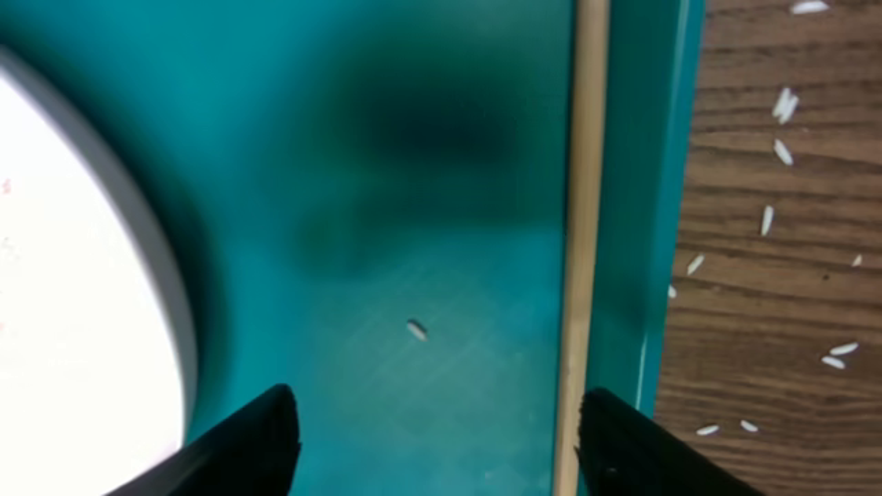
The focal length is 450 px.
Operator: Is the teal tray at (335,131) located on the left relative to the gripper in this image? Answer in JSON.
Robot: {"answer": true}
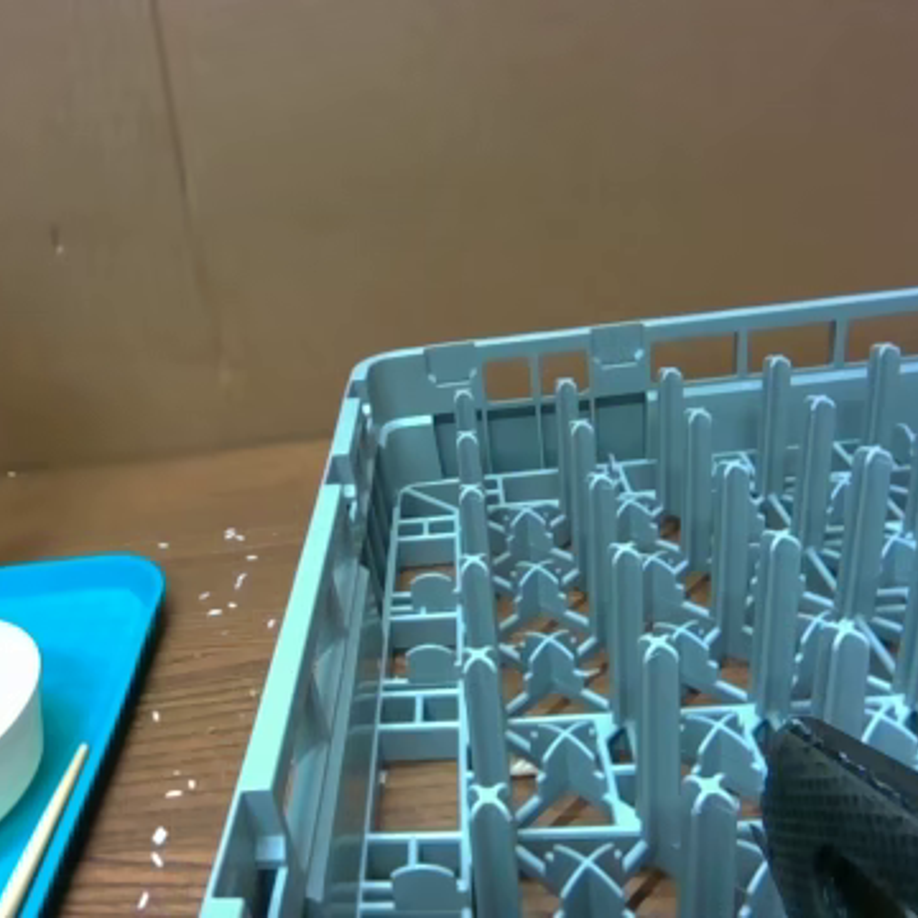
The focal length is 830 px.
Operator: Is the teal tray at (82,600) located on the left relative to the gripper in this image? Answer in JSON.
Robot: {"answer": true}
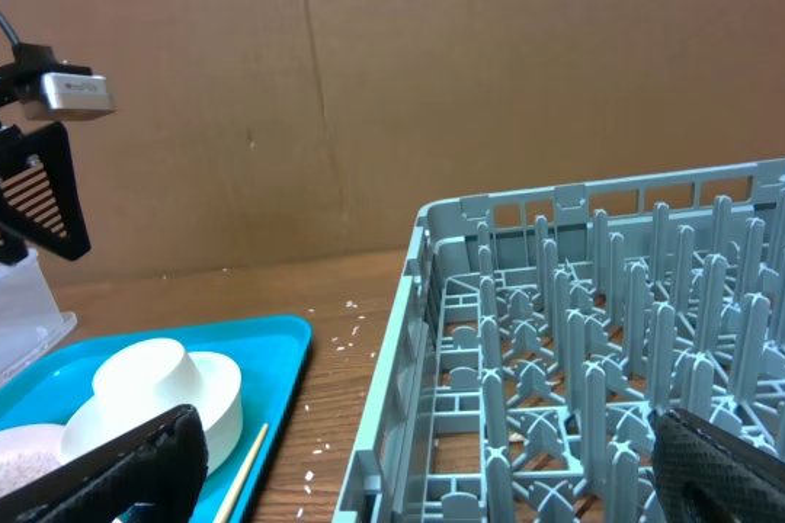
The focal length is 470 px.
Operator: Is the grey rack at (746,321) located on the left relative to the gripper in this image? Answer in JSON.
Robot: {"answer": false}
